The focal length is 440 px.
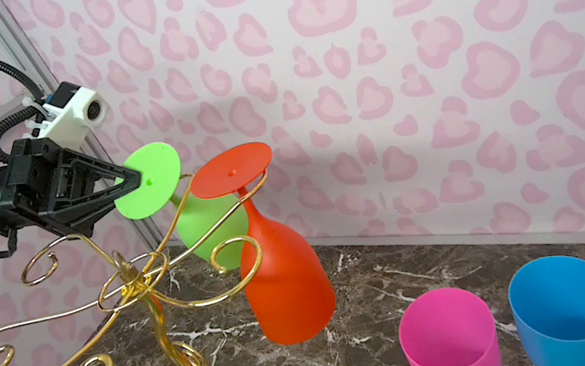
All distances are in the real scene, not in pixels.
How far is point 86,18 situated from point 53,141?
0.42m

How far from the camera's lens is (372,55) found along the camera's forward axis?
592 mm

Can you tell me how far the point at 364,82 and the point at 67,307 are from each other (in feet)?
2.40

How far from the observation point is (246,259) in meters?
0.41

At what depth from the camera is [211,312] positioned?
785 millimetres

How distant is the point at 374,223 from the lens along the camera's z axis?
768mm

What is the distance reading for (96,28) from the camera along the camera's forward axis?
2.514 ft

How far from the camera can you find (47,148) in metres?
0.42

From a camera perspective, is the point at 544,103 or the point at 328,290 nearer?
the point at 328,290

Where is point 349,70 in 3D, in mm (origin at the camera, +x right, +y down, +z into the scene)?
(83, -151, 619)

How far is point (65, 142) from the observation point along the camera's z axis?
45.6 centimetres

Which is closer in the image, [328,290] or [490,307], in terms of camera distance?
[328,290]

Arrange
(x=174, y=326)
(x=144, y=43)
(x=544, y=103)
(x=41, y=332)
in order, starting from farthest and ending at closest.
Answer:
(x=41, y=332) > (x=174, y=326) > (x=144, y=43) > (x=544, y=103)

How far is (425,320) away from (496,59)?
31.4 cm

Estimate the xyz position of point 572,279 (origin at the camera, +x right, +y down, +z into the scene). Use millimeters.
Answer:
(253, 81, 383)

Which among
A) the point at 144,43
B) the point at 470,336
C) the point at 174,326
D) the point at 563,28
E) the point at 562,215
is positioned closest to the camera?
the point at 470,336

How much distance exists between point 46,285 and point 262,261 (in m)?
0.68

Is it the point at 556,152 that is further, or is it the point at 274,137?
the point at 274,137

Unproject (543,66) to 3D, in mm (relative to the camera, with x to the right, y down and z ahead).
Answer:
(303, -132, 507)

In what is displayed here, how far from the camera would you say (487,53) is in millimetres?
525

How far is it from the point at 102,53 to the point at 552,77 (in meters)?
0.72

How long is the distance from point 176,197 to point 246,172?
104mm

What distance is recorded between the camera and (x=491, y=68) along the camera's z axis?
0.53m
